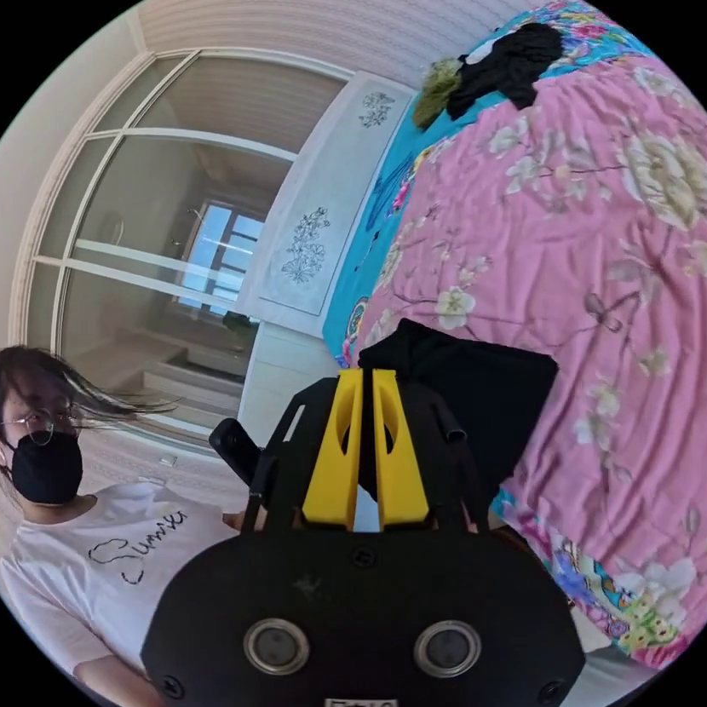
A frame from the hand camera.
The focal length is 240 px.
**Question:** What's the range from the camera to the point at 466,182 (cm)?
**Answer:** 45.6 centimetres.

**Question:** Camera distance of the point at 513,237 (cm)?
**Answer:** 31.4 centimetres.

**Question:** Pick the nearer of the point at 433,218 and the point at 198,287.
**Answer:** The point at 433,218.

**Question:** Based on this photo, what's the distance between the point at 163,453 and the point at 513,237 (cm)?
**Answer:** 203.2 centimetres.

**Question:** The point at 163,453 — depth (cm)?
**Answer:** 125.8 centimetres.

